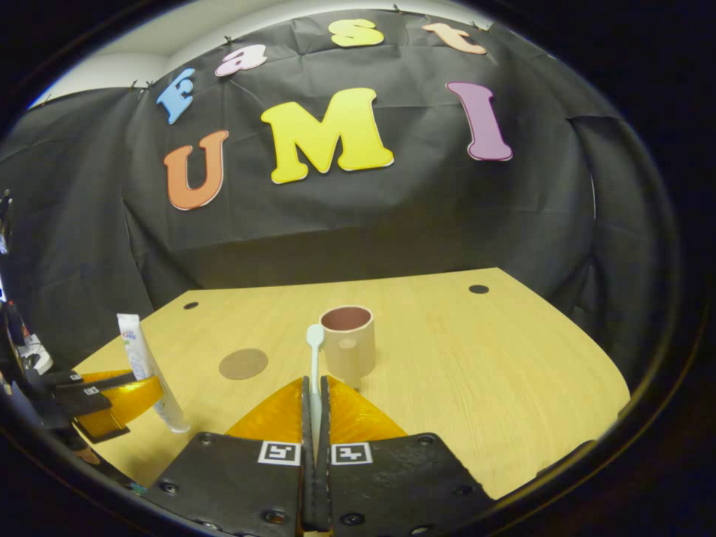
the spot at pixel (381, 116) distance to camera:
0.534 m
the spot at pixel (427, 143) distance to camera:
0.540 m
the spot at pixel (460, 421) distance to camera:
0.216 m
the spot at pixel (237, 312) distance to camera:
0.561 m
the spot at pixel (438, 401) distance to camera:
0.258 m
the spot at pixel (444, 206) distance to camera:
0.605 m
